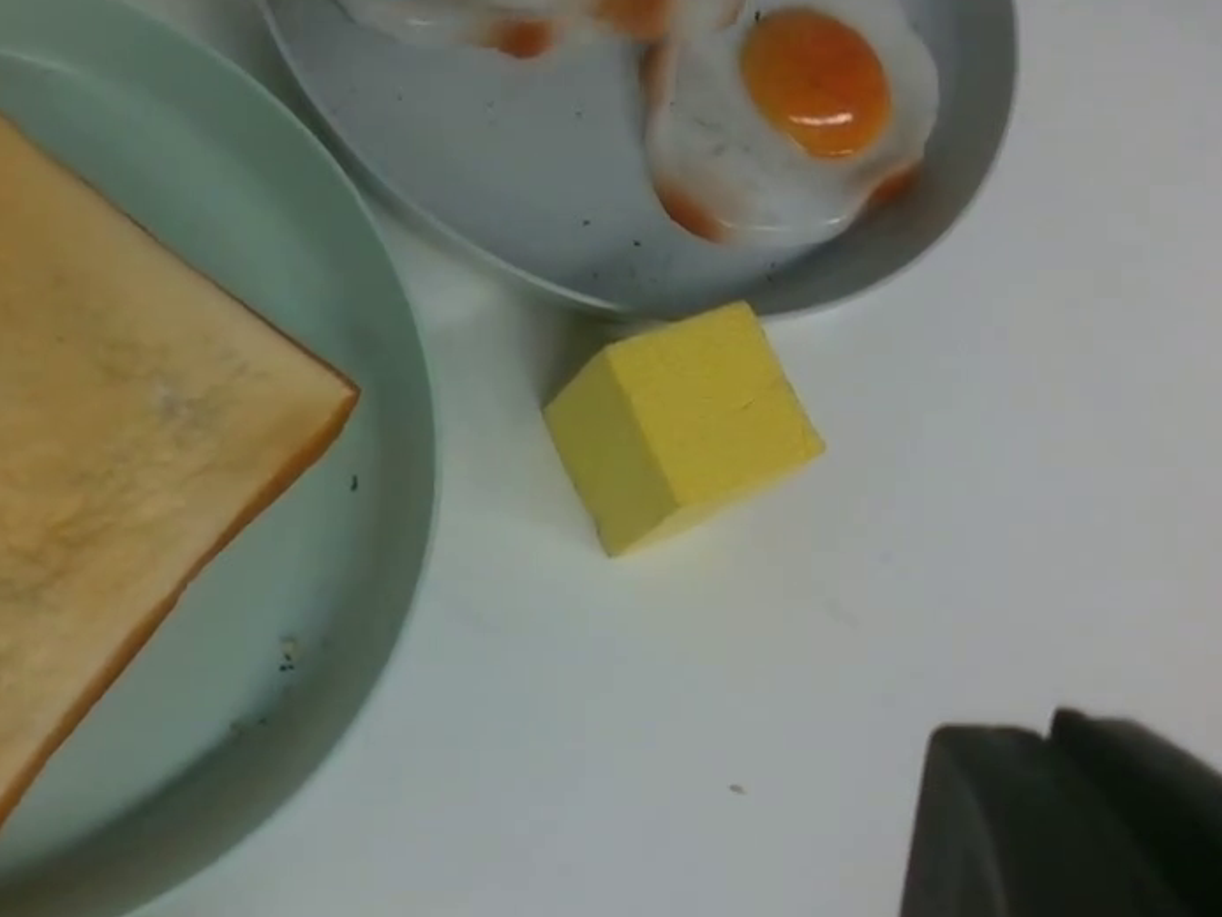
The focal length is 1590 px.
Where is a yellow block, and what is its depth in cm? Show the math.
Position in the image: (679, 422)
Edges: (569, 474), (783, 371)
Apparent size = √((783 - 569)² + (474 - 371)²) = 237 px
True size ≈ 4.7 cm
Depth = focal length × true size / apparent size = 1590 × 4.7 / 237 = 31.5 cm
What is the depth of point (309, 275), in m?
0.32
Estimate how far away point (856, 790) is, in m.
0.33
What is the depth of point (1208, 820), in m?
0.10
